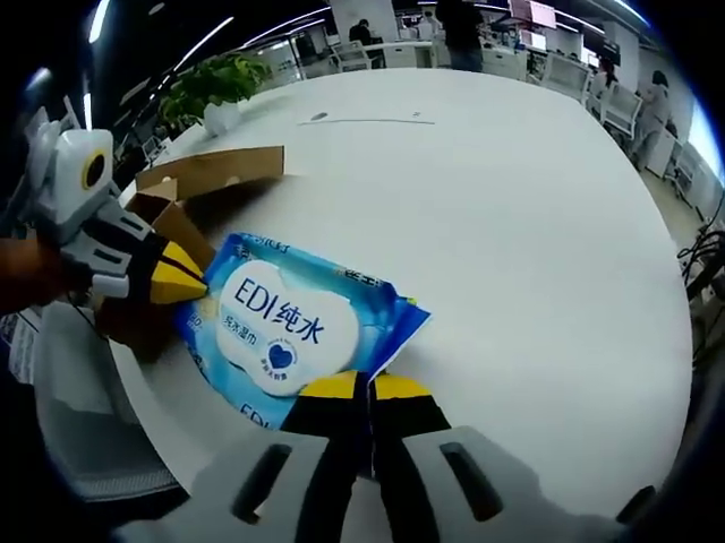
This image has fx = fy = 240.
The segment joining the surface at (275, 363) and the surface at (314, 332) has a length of 1.2 inches.
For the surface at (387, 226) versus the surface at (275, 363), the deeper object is the surface at (387, 226).
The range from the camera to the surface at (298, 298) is 5.6 inches.
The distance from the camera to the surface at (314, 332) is 5.1 inches.
